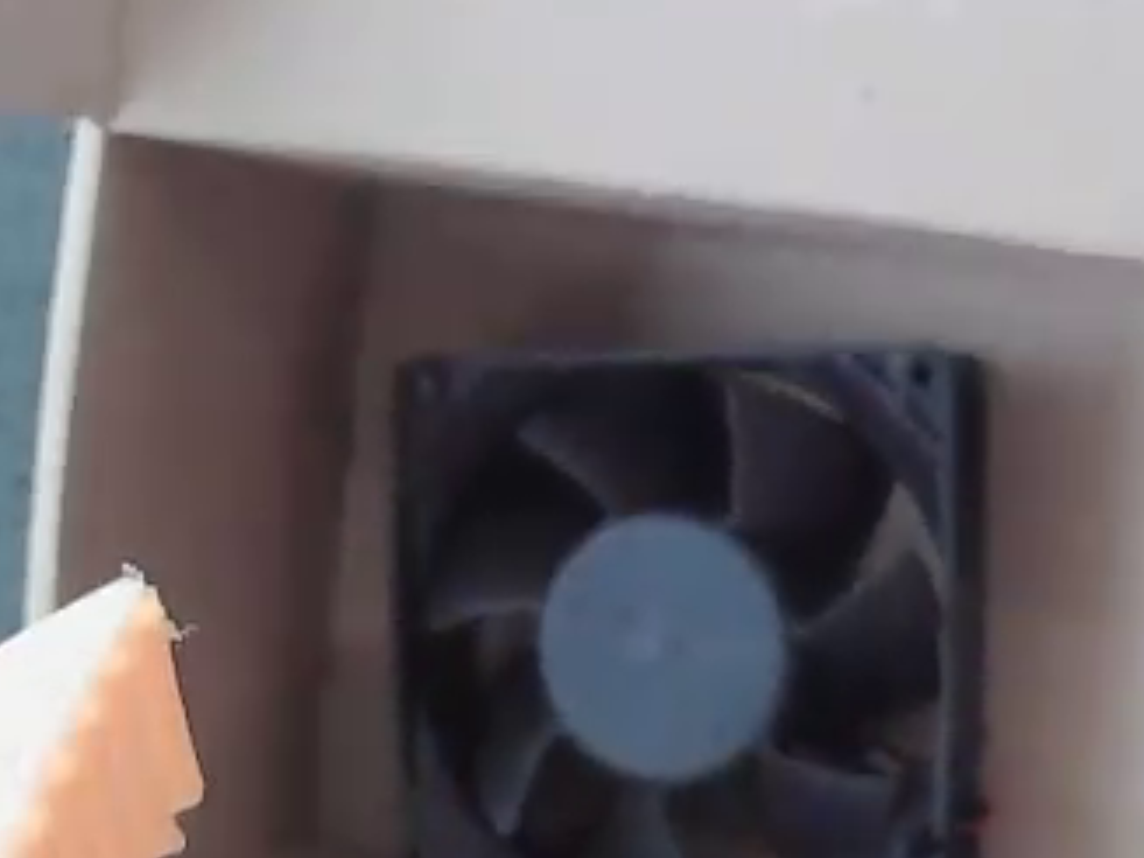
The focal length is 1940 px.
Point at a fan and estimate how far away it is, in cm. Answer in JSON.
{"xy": [676, 653], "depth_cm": 30.3}
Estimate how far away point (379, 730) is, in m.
0.345
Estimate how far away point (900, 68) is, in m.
0.228
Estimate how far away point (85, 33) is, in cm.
25.1
